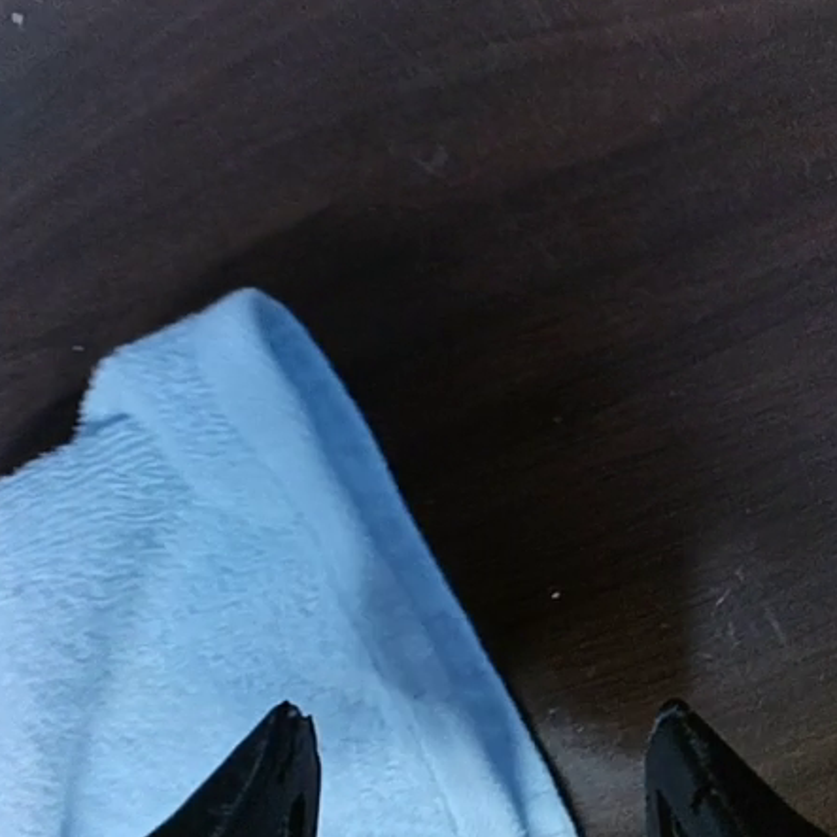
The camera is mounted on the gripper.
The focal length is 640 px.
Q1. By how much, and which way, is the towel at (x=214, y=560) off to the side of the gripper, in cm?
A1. left 5.3

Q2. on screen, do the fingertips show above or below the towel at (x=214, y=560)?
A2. below

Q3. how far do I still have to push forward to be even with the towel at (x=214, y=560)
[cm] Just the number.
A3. 3.3

